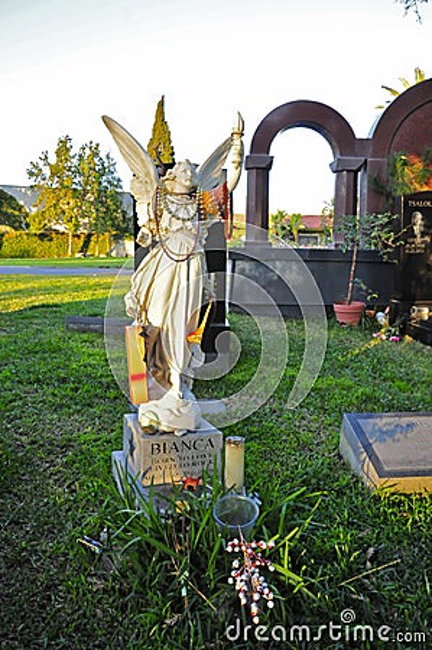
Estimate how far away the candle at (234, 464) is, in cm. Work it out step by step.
Endpoints: (235, 436), (233, 490)
Physical span ≈ 27.6 cm
Span in the image = √((235 - 233)² + (490 - 436)²) = 54 px
Focal length ≈ 560 px
Depth = focal length × physical span / span in the image = 560 × 27.6 / 54 = 286.2 cm
